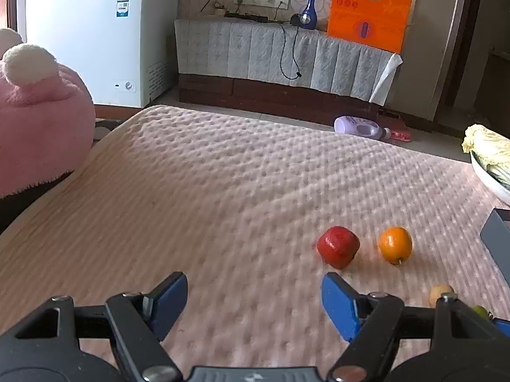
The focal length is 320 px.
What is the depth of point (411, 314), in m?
0.092
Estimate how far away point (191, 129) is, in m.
0.456
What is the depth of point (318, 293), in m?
0.243
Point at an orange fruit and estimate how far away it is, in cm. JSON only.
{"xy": [396, 241], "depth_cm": 27.0}
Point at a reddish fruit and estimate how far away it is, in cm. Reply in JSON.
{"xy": [338, 245], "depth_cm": 25.7}
